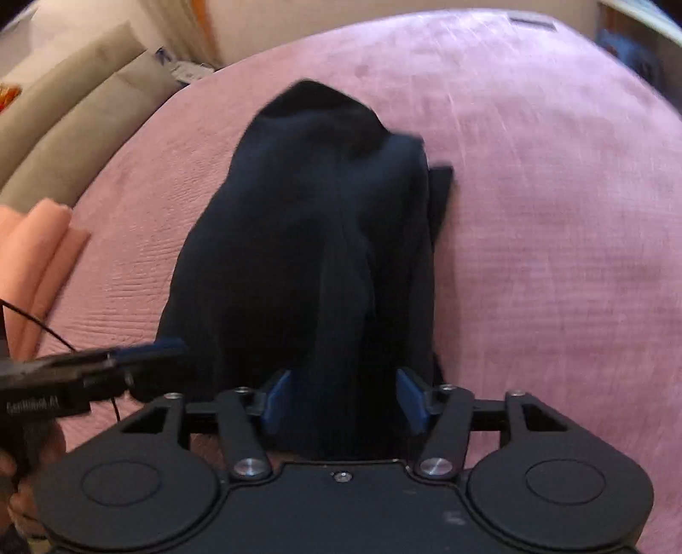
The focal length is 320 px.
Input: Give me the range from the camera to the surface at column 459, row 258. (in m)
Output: 0.296 m
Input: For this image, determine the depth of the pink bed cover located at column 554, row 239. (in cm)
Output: 27.0 cm
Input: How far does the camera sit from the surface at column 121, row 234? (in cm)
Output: 59.6 cm
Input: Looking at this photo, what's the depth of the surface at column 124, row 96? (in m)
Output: 1.040 m
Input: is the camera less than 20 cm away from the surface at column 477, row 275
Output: no
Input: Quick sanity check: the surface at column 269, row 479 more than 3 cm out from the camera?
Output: yes
